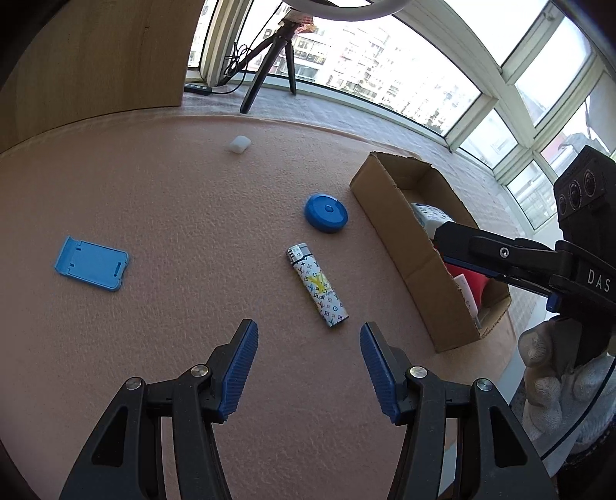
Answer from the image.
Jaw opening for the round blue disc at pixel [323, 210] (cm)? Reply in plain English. For the round blue disc at pixel [323, 210], the width is 4.8 cm.
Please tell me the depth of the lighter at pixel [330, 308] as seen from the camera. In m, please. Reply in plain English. Along the camera's viewing axis, the lighter at pixel [330, 308] is 0.202 m out.
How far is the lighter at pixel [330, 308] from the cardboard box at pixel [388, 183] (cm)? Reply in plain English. Going straight from the lighter at pixel [330, 308] to the cardboard box at pixel [388, 183] covers 15.9 cm.
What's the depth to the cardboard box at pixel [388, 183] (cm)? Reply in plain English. From the viewpoint of this photo, the cardboard box at pixel [388, 183] is 25.4 cm away.
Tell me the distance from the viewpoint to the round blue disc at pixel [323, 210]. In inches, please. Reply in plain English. The estimated depth of the round blue disc at pixel [323, 210] from the camera is 10.1 in.
